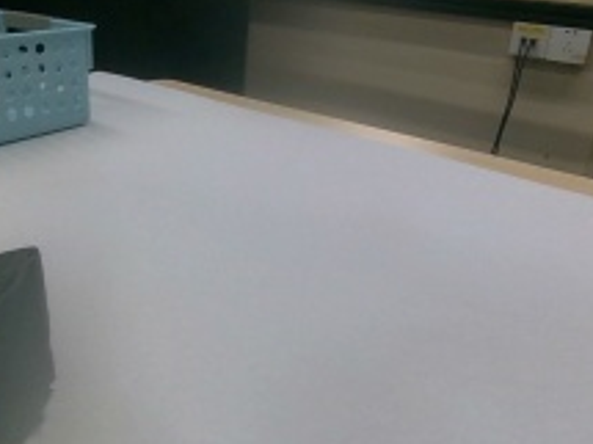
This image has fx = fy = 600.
Prompt: Find the depth of point (263, 48). In mm, please. No need to be exact. Tell me briefly.
Response: The camera sees point (263, 48) at a depth of 1777 mm.

Prompt: Estimate depth: point (588, 423). In mm, please. No need to be exact. Use a full sentence.
Response: In this image, the depth of point (588, 423) is roughly 225 mm.

Prompt: How far is point (409, 210) from me, looking through this camera, in mm? No need to be exact. Use a full sentence.
Response: Relative to the camera, point (409, 210) sits at a depth of 393 mm.

Prompt: Which is closer to where the photo was taken from, point (255, 70) or point (133, 177)? Use a full sentence.
Response: Weighing point (255, 70) against point (133, 177) for camera distance, the nearer is point (133, 177).

Prompt: Say the depth of point (1, 392). In mm, please. No need to be exact. Tell me briefly.
Response: Point (1, 392) has a depth from the camera of 73 mm.

Prompt: Give the depth of point (528, 186) relative to the camera. In mm, please. No need to be exact. Tell me briefly.
Response: The range from the camera to point (528, 186) is 440 mm.

Prompt: Work out how far point (263, 48) is from point (133, 177). In mm, please. No need to be exact. Tell me briefly.
Response: Point (263, 48) and point (133, 177) are 1442 mm apart.

